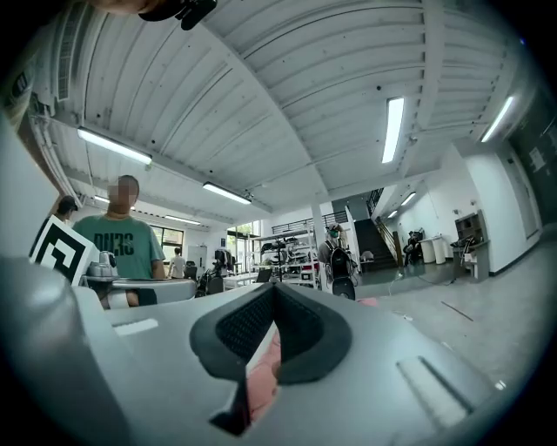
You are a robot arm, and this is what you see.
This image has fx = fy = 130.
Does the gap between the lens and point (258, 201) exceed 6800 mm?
no
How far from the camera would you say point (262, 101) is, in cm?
118.8 cm
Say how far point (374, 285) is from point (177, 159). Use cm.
455.4 cm
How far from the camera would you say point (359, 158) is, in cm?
215.3 cm
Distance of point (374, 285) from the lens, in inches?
90.9 in
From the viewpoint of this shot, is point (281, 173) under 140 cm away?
no
